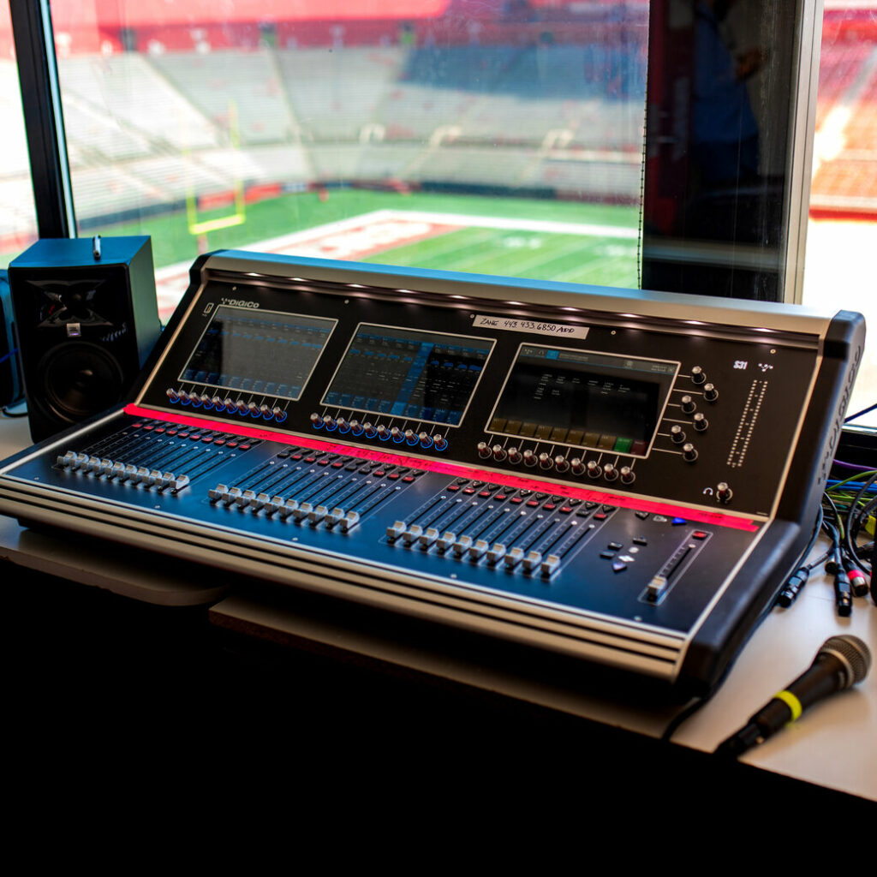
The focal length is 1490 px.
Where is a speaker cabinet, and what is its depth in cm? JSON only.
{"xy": [82, 325], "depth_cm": 224.2}
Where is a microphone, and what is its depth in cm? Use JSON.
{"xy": [805, 691], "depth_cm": 161.2}
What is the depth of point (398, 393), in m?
2.023
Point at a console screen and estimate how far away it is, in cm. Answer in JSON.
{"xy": [584, 398], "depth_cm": 191.9}
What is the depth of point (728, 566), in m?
1.685
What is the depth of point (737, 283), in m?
2.195
